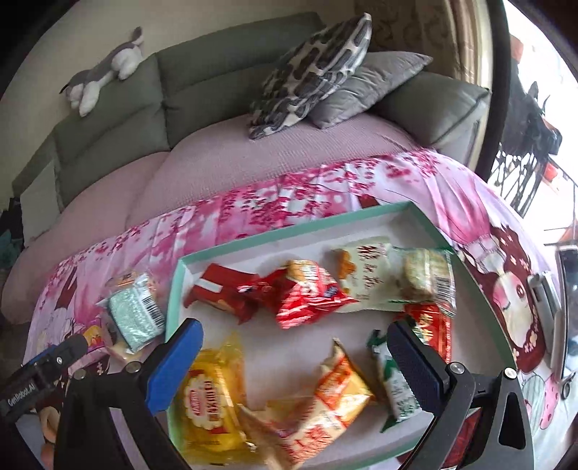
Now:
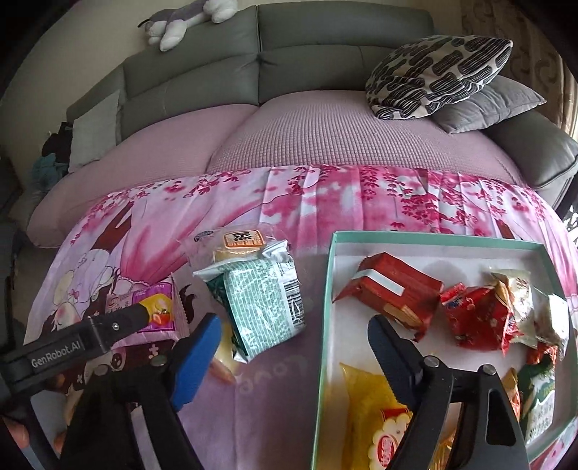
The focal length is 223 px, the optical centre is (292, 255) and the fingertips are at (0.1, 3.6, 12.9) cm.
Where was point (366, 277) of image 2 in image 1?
[196, 285]
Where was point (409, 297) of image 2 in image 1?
[226, 292]
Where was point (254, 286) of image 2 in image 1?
[124, 304]
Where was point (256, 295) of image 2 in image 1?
[127, 310]
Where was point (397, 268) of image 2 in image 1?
[218, 272]
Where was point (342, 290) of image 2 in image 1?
[189, 298]
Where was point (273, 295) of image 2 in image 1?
[137, 308]
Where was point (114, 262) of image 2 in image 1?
[70, 314]
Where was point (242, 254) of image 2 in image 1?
[123, 287]
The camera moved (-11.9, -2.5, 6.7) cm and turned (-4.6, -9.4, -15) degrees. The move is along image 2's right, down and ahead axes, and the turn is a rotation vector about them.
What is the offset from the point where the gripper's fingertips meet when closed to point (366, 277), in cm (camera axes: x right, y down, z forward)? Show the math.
In image 1: (196, 285)
Lens distortion: too large to triangulate
Estimated depth ≈ 15.6 cm
Right of the camera ≈ 5.4 cm
Down from the camera ≈ 1.6 cm
Offset = (right, down, depth) - fingertips = (5.4, 1.6, 15.6) - (0.1, 3.6, 12.9) = (5.3, -2.0, 2.7) cm
Between the fingers? no
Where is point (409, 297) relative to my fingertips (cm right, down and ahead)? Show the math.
In image 1: (226, 292)
Lens distortion: too large to triangulate
Estimated depth ≈ 14.3 cm
Right of the camera ≈ 8.4 cm
Down from the camera ≈ 3.0 cm
Offset = (right, down, depth) - fingertips = (8.4, 3.0, 14.3) - (0.1, 3.6, 12.9) = (8.3, -0.6, 1.4) cm
Between the fingers? no
